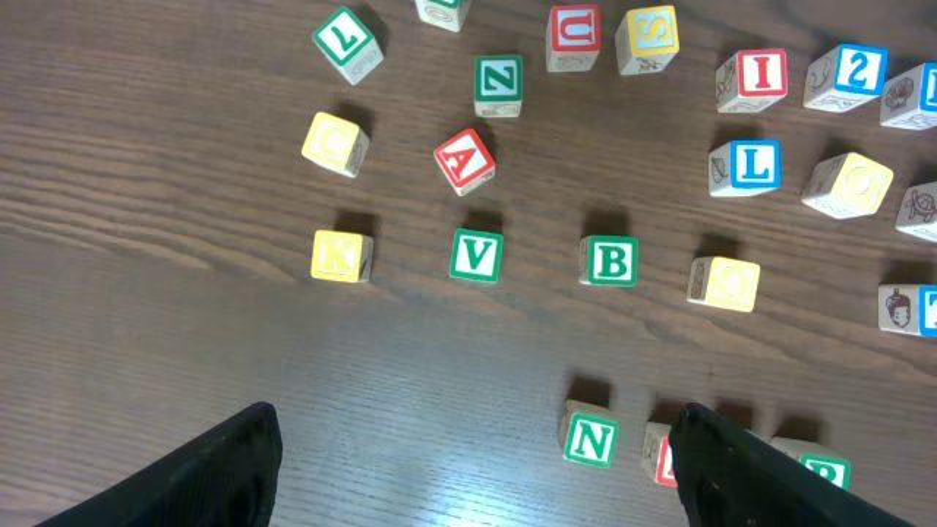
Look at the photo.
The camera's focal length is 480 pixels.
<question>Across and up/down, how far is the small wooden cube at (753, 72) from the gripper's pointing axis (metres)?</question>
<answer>right: 0.174 and up: 0.050</answer>
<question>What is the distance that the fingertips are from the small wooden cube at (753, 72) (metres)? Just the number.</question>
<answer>0.303</answer>
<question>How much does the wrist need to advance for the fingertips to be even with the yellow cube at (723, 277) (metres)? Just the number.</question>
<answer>0.185</answer>
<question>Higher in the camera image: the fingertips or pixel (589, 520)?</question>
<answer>the fingertips</answer>
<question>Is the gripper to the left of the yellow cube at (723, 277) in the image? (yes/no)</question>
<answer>yes</answer>
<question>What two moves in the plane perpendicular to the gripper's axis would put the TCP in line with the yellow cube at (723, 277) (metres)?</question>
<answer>right: 0.154 and down: 0.062</answer>
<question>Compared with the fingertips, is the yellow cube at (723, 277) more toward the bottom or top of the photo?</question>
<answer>top</answer>
